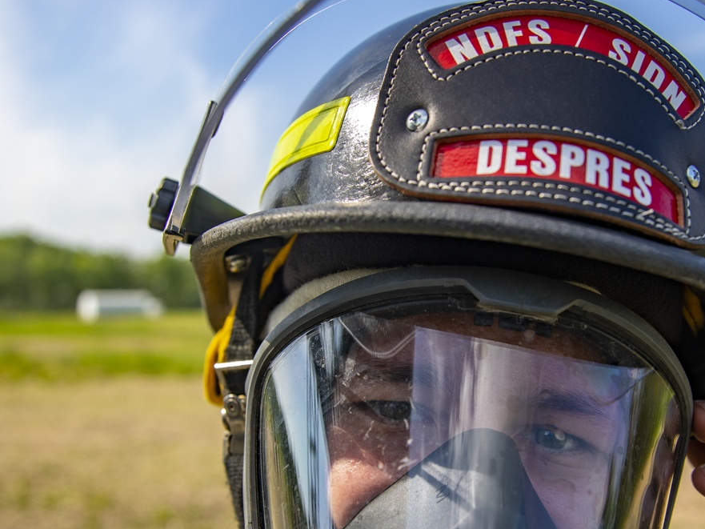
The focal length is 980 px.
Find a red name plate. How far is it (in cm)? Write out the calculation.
Position in the image: (563, 34)
Edge pixels: (432, 39), (694, 92)
Size in pixels = √((694 − 432)² + (92 − 39)²) = 267 px
Real size ≈ 10.2 cm
Depth = focal length × real size / size in pixels = 980 × 10.2 / 267 = 37.4 cm
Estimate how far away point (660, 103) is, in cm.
37.7
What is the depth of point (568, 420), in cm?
36.7
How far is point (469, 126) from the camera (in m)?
0.360
